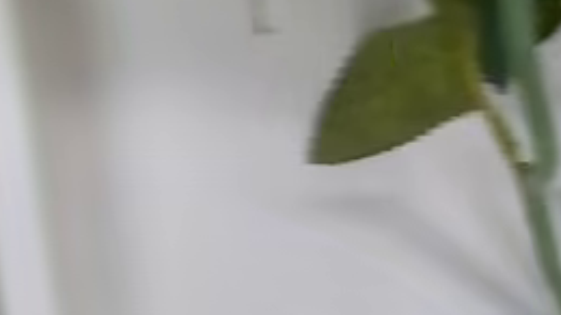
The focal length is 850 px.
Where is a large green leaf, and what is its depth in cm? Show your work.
Position in the image: (391, 87)
Edge pixels: (320, 112), (470, 62)
Span in pixels = √((470 − 320)² + (112 − 62)²) = 158 px
Real span ≈ 4.0 cm
Distance from the camera = focal length × real span ÷ span in pixels = 850 × 4.0 ÷ 158 = 21.5 cm
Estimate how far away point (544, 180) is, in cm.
23.7
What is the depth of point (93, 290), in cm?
23.6
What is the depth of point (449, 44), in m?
0.21
